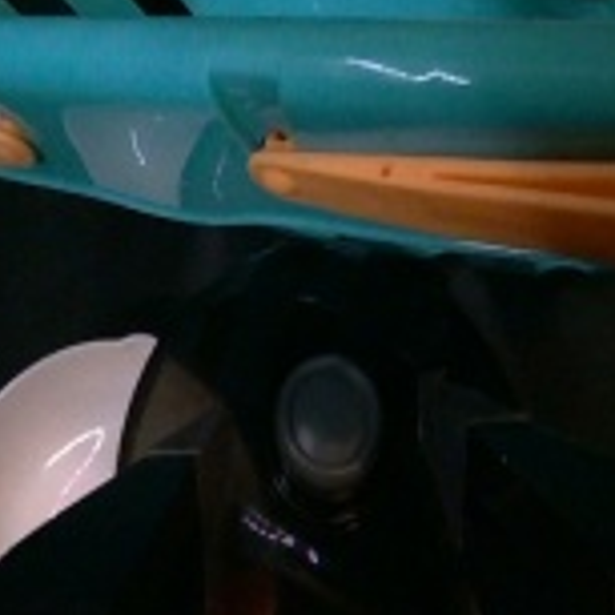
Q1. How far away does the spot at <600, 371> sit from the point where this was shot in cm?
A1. about 18.5 centimeters

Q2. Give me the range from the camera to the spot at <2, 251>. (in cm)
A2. about 26.8 centimeters

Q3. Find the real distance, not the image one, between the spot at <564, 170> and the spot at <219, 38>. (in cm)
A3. about 4.6 centimeters

